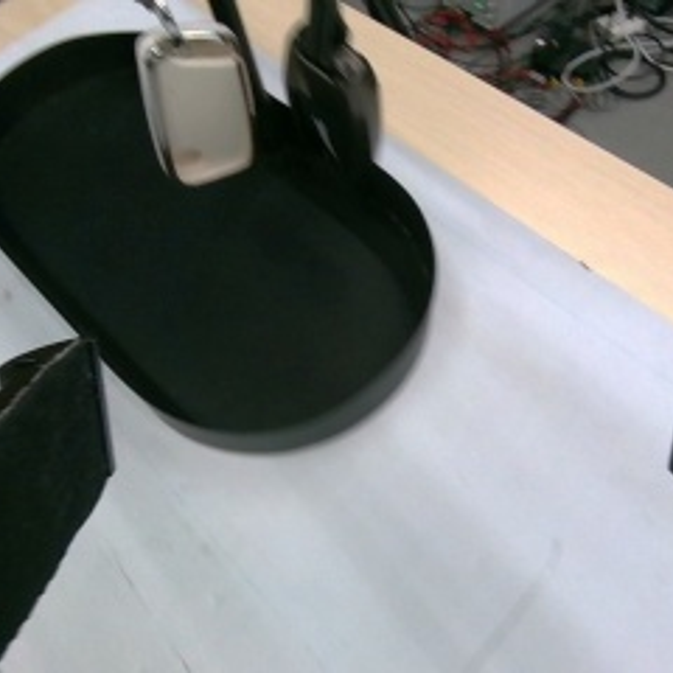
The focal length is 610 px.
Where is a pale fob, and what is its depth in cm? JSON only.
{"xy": [200, 102], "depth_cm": 23.0}
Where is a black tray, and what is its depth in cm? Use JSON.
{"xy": [245, 284], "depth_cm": 30.1}
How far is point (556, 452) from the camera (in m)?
0.246
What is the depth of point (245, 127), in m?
0.252
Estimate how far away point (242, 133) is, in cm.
25.3
